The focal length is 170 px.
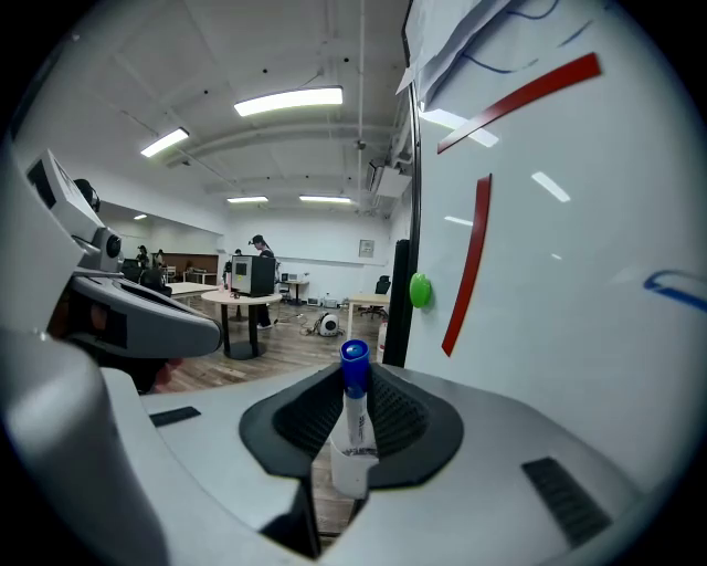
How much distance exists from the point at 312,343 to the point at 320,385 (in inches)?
102.90

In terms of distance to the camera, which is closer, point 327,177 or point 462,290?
point 462,290

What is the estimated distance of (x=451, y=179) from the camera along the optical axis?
0.098m

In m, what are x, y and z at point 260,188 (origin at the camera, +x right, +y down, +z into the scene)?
(-2.626, -2.557, 3.840)

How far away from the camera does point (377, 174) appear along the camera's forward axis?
263.9 cm

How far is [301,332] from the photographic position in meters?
2.842

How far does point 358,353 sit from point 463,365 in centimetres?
6.2

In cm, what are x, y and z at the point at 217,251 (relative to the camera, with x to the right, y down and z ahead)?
(-459.5, -101.5, 453.0)

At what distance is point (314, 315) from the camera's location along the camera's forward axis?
3889 mm

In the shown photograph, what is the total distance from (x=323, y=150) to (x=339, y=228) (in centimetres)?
223.3

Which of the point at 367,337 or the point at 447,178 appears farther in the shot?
the point at 367,337

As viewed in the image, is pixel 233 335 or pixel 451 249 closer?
pixel 451 249

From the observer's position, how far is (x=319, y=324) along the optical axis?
2767 mm

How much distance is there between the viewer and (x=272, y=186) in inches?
148.08

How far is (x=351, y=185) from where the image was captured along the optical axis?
142.92 inches

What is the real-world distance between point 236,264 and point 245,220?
12.495ft

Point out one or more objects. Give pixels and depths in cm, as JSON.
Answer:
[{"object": "blue cap", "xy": [354, 370], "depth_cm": 9.7}]

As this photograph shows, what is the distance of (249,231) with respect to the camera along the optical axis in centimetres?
445.9
